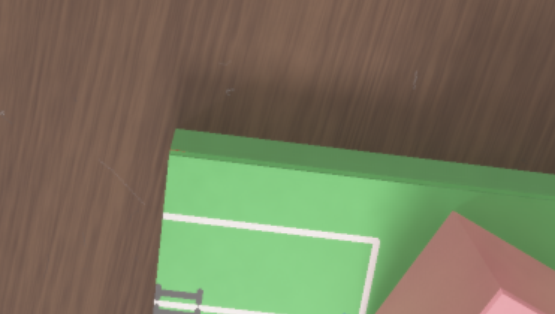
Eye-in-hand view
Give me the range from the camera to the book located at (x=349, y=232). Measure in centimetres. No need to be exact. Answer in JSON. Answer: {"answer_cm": 21}
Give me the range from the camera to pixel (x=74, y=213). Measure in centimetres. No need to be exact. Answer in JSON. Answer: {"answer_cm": 22}
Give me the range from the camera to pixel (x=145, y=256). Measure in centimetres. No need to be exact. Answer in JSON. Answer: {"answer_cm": 23}
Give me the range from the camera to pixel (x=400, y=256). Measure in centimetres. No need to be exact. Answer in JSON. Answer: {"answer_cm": 21}
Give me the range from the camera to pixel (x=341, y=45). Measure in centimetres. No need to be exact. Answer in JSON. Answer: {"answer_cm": 21}
